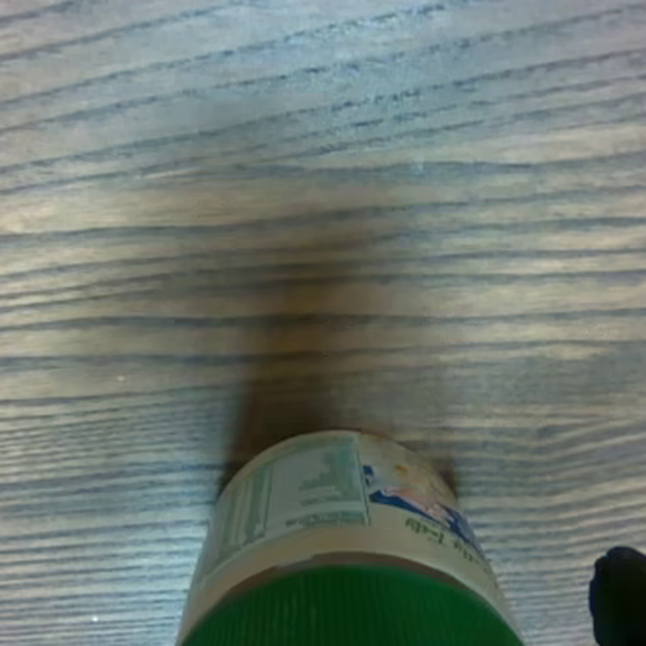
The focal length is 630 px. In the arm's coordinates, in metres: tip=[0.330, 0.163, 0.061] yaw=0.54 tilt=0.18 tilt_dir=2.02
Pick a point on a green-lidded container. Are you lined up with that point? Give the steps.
Green-lidded container: pixel (348, 608)
Spot straight below the gripper: (291, 577)
Gap right in the image: about 0.008 m
Gap up in the image: about -0.002 m
Image right, in the arm's axes = (cos(yaw), sin(yaw)) = (cos(0.54), sin(0.54)) = (0.858, 0.514)
Image up, in the arm's axes = (-sin(yaw), cos(yaw)) = (-0.514, 0.858)
Move = gap right * image right + gap up * image up = 0.008 * (0.858, 0.514) + (-0.002) * (-0.514, 0.858) = (0.008, 0.002) m
Target = tip + move = (0.330, 0.163) + (0.008, 0.002) = (0.338, 0.165) m
Distance to move = sqrt(0.008^2 + 0.002^2) = 0.008 m
Lined up (within 0.02 m)? 0.008 < 0.02, so yes
